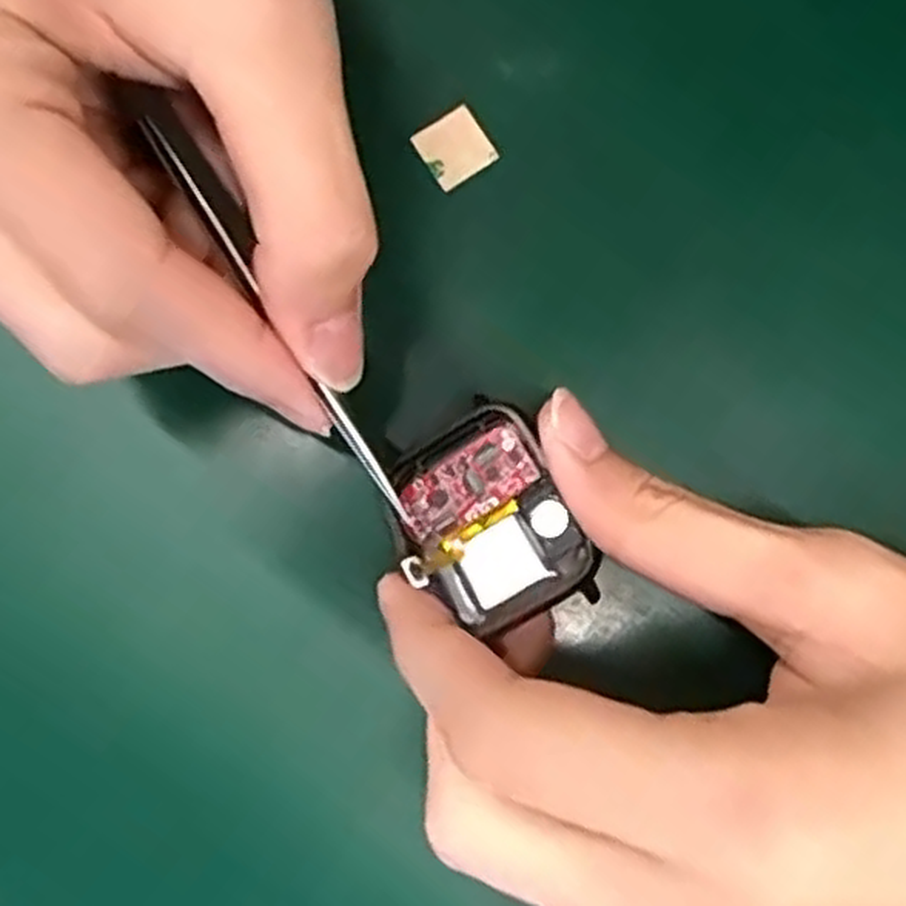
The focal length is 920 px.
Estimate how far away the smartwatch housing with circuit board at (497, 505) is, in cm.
19.1
